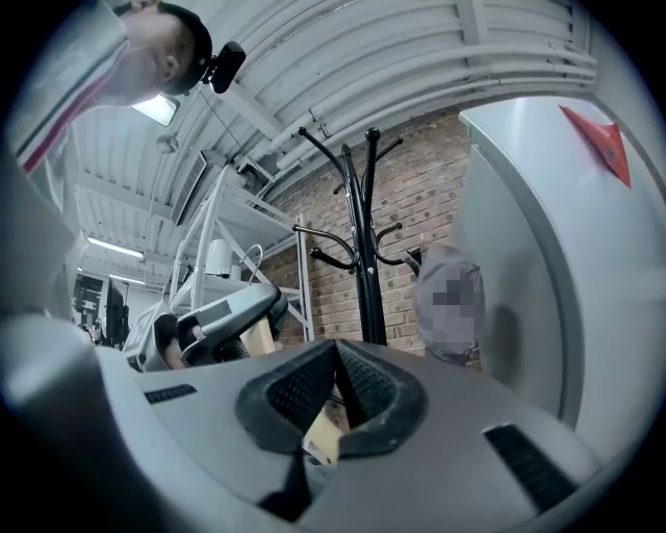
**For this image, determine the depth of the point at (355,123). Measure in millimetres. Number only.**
954

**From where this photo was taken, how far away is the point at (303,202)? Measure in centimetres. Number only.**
134.6

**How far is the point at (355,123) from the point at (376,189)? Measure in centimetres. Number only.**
57.6

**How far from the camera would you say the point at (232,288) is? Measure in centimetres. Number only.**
67.9

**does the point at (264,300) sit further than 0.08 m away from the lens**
Yes

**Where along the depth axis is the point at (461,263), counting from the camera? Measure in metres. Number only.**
0.193

